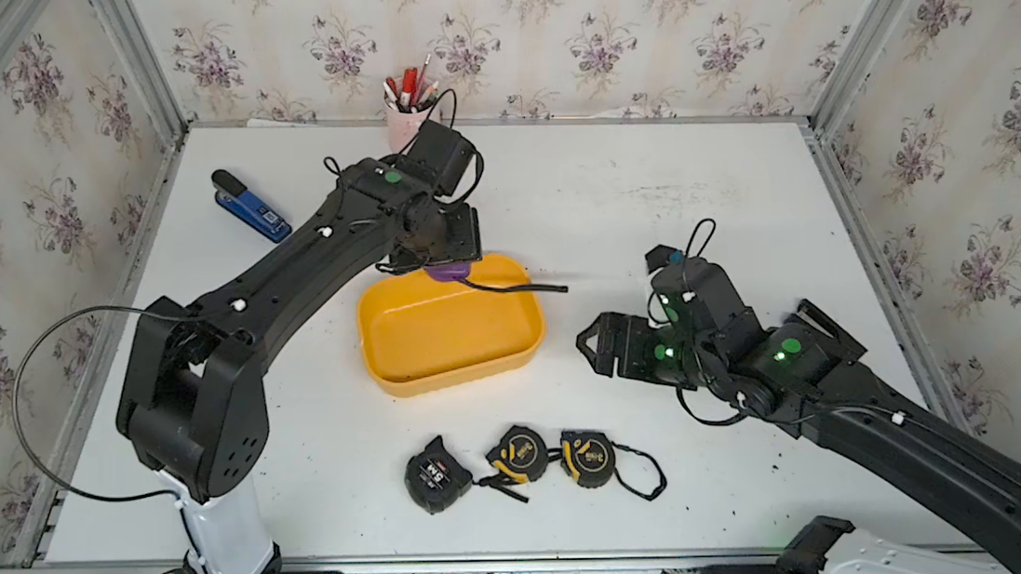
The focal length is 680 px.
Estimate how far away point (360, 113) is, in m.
1.244
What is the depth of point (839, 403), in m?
0.522
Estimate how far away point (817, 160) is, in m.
1.210
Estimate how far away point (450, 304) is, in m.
0.992
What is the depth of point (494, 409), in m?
0.900
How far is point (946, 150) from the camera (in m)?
0.980
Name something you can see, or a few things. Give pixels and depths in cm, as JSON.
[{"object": "black tape measure with strap", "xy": [436, 480], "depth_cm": 80.0}, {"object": "blue black stapler", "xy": [232, 194], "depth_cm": 106.8}, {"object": "red pens in cup", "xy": [412, 95], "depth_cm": 114.0}]
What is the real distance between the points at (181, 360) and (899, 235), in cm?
106.2
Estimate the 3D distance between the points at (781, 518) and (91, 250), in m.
1.009
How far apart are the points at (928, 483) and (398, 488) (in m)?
0.563
